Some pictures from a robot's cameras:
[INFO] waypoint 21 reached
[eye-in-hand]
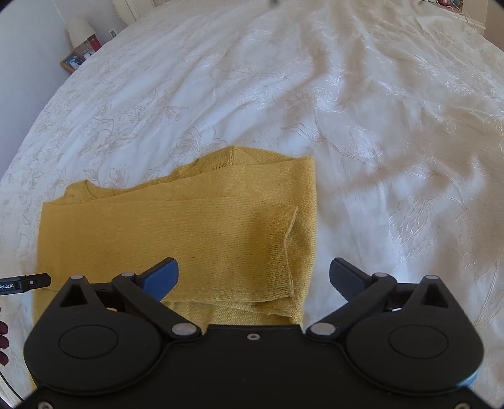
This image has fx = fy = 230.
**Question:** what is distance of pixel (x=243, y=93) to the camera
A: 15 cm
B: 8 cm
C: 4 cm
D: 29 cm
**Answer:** D

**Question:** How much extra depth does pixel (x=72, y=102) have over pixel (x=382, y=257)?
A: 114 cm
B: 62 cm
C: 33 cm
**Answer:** C

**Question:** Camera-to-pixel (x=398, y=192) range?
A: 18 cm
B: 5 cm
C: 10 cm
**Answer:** A

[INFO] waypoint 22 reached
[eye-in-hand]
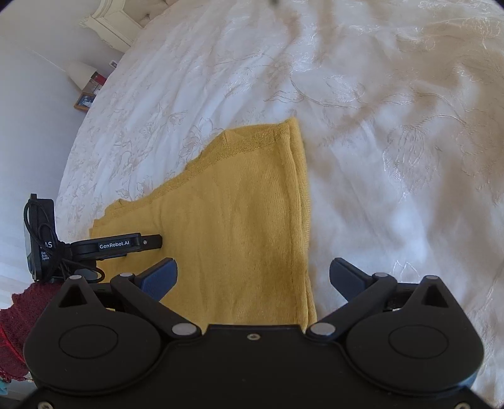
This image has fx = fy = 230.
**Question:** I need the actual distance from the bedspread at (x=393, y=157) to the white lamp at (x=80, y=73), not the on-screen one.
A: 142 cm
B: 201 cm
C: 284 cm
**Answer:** B

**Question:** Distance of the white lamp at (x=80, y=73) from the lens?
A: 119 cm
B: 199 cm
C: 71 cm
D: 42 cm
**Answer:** A

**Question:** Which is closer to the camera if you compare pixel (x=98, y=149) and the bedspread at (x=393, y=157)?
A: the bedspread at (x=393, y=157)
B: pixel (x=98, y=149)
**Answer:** A

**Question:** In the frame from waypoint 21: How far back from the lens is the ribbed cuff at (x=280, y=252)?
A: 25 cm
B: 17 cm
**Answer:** B

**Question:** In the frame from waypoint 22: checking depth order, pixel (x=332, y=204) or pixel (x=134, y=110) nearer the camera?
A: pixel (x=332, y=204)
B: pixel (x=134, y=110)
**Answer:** A

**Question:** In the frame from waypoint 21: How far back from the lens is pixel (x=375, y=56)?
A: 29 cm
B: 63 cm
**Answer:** A

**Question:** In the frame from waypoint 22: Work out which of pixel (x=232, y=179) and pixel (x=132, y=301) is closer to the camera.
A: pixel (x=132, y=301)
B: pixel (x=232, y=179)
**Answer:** A

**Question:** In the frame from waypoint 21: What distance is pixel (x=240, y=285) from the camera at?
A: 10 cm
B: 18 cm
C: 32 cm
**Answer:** B

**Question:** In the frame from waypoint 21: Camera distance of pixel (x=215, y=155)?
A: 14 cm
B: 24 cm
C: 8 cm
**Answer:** B

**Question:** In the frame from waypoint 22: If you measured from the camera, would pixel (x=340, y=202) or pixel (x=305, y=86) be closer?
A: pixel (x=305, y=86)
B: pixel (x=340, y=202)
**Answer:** B

